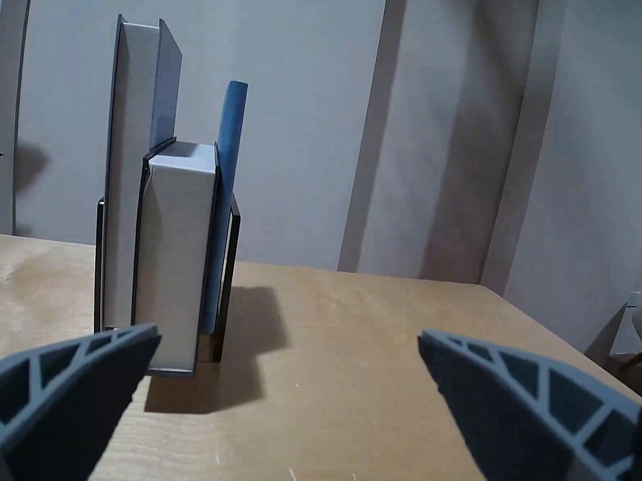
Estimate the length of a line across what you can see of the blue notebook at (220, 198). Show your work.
True span ~ 19.0 cm
Opposite edges: (203, 333), (236, 81)
Span in pixels = sqrt((236 - 203)**2 + (333 - 81)**2) = 254 px
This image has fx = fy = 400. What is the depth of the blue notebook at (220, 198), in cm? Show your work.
Depth = focal length * true span / span in pixels = 400 * 19.0 / 254 = 29.9 cm
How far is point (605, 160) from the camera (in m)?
1.634
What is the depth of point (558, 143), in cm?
157.5
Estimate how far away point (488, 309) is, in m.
0.598
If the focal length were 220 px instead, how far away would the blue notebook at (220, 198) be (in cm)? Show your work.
Depth = focal length * true span / span in pixels = 220 * 19.0 / 254 = 16.5 cm
